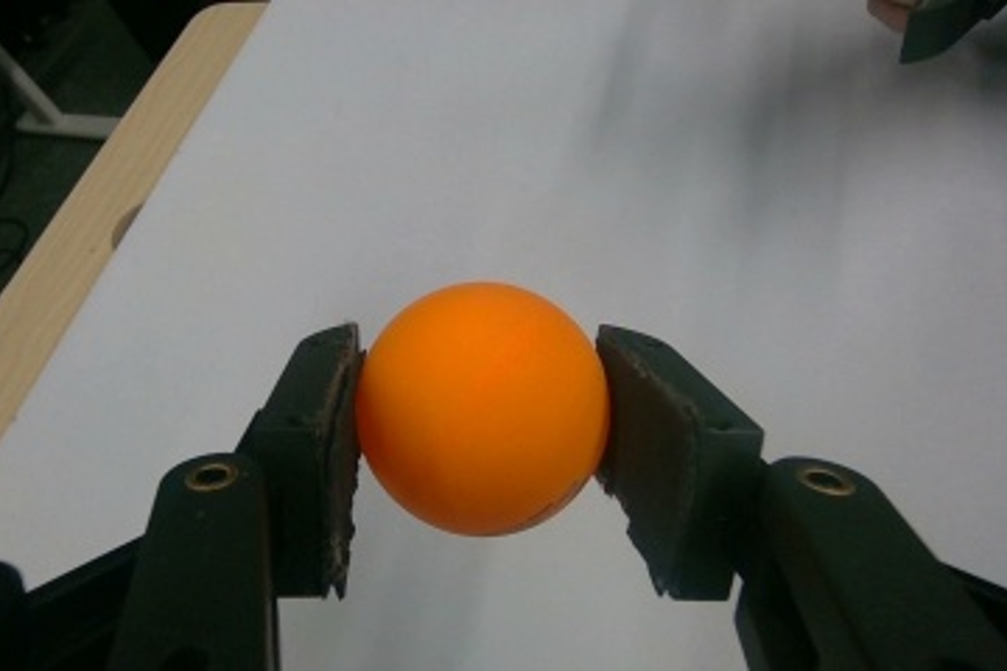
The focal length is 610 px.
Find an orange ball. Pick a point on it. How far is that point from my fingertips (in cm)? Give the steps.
Where the fingertips would meet: at (480, 370), depth ≈ 11.2 cm
Orange ball: at (479, 398), depth ≈ 8.0 cm
Ahead = object depth - fingertip depth = 8.0 - 11.2 = -3.2 cm
Right of the fingertips ≈ -0.3 cm
Down from the fingertips ≈ 0.2 cm
Straight-line distance = sqrt(ahead^2 + right^2 + down^2) = sqrt((-3.2)^2 + (-0.3)^2 + 0.2^2) = 3.2 cm
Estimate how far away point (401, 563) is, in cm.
25.1
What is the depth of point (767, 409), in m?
0.251
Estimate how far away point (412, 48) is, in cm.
41.7
